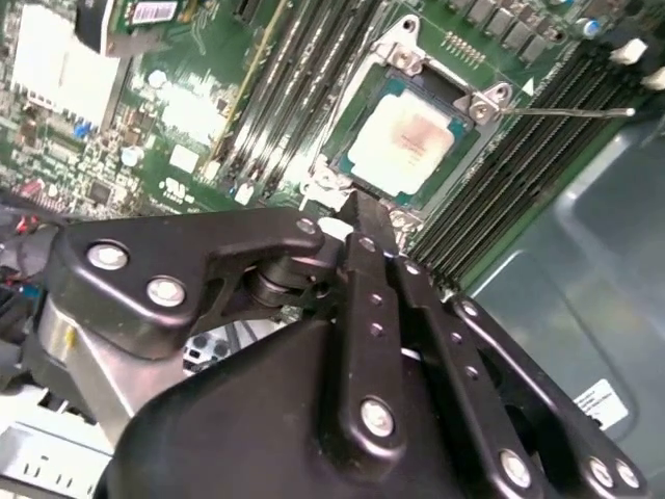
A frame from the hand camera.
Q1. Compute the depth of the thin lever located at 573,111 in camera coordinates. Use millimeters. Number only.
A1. 155

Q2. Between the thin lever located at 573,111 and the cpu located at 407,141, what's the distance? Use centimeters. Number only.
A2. 7.4

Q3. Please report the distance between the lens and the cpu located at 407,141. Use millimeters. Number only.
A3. 207

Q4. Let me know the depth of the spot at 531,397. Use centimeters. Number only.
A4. 9.9

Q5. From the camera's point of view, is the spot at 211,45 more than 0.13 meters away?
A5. Yes.

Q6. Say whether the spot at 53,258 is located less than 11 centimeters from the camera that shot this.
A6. Yes.

